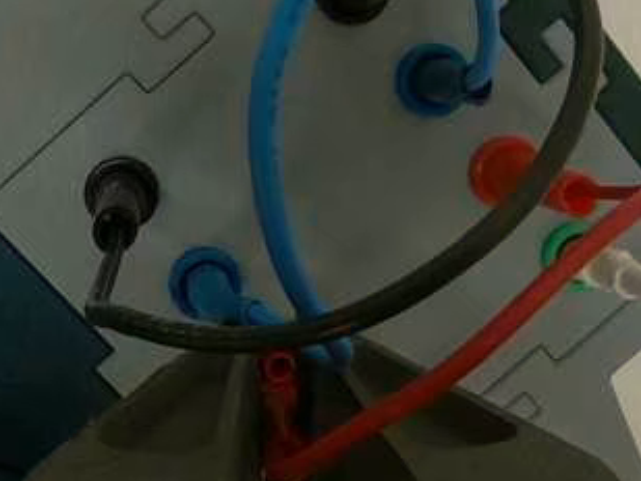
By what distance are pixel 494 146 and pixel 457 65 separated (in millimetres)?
17

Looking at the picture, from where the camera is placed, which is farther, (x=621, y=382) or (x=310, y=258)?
(x=621, y=382)

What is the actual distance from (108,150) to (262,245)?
34 mm

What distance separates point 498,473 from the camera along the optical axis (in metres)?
0.09

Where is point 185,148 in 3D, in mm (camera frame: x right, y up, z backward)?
(-25, 17, -160)

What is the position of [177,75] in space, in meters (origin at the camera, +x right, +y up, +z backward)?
(-0.026, 0.030, -0.157)

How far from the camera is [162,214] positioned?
6.36 inches

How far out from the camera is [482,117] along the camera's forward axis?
0.556 ft

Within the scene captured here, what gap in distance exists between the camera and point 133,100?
0.513 ft

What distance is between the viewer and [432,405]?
102 millimetres

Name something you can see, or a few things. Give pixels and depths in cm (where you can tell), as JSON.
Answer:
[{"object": "red wire", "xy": [540, 289]}, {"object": "blue wire", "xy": [266, 108]}, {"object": "near-row blue plug", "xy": [204, 280], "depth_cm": 16.2}, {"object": "black wire", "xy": [519, 195]}]

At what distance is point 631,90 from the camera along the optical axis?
6.87 inches

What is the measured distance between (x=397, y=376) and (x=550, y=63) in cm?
8.4

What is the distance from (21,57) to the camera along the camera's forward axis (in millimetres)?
151

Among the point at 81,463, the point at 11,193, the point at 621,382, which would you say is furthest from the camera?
the point at 621,382

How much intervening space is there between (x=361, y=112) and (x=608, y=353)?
71 mm

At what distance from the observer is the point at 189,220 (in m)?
0.16

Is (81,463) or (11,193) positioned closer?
(81,463)
